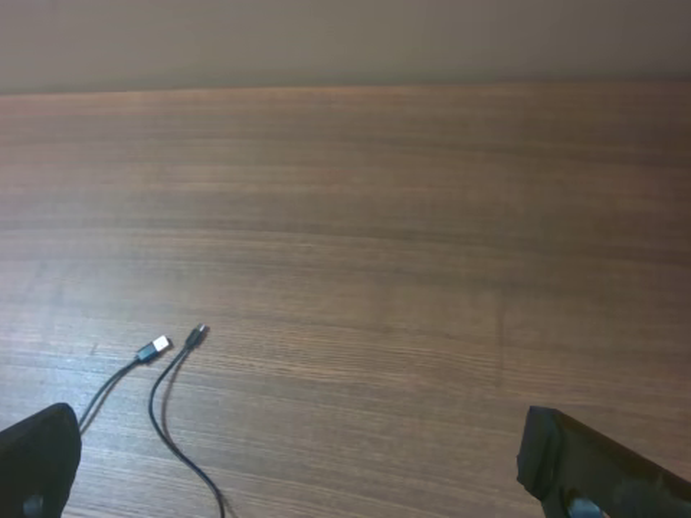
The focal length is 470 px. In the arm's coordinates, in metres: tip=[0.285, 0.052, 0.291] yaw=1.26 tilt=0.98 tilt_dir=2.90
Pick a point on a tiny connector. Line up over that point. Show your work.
Tiny connector: at (159, 344)
Spot straight below the gripper: (351, 512)
Gap right in the picture ≈ -0.177 m
Gap up in the picture ≈ 0.142 m
Picture right, in the arm's axes = (cos(yaw), sin(yaw)) = (cos(1.26), sin(1.26)) = (0.306, 0.952)
Picture up, in the arm's axes = (-sin(yaw), cos(yaw)) = (-0.952, 0.306)
Move = gap right × picture right + gap up × picture up = -0.177 × (0.306, 0.952) + 0.142 × (-0.952, 0.306) = (-0.189, -0.125) m
New position = tip + move = (0.285, 0.052) + (-0.189, -0.125) = (0.096, -0.073) m
Length of the move = √((-0.189)² + (-0.125)²) = 0.227 m
Lined up before moving (within 0.02 m)? 0.227 ≥ 0.02, so no
